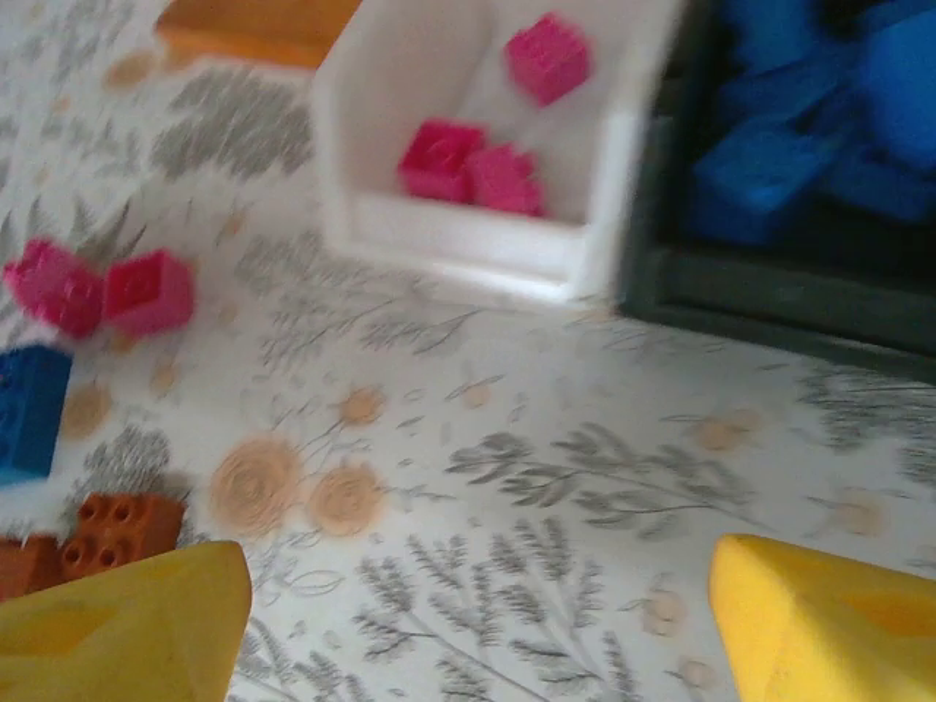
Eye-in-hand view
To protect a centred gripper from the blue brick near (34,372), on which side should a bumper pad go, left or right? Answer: left
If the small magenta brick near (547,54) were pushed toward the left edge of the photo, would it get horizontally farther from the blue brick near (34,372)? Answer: no
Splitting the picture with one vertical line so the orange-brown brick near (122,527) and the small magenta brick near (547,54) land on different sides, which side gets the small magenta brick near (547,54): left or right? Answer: right
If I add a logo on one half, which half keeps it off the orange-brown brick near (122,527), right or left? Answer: right
